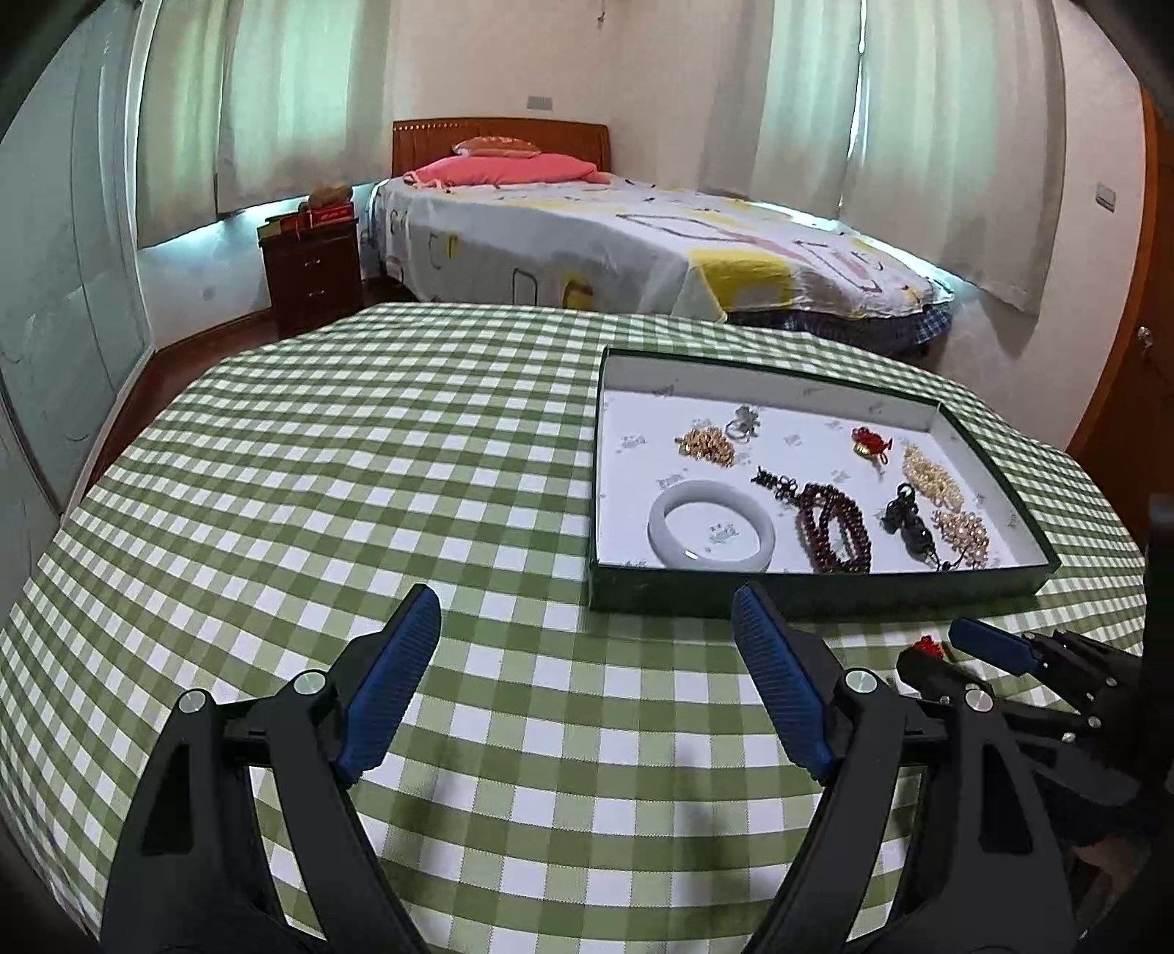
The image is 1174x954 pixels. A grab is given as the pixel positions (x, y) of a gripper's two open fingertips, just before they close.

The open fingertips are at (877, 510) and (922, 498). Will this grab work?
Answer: No

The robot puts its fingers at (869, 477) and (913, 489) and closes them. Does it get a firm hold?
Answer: No

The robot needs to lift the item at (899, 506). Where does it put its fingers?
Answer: [[877, 481], [951, 561]]

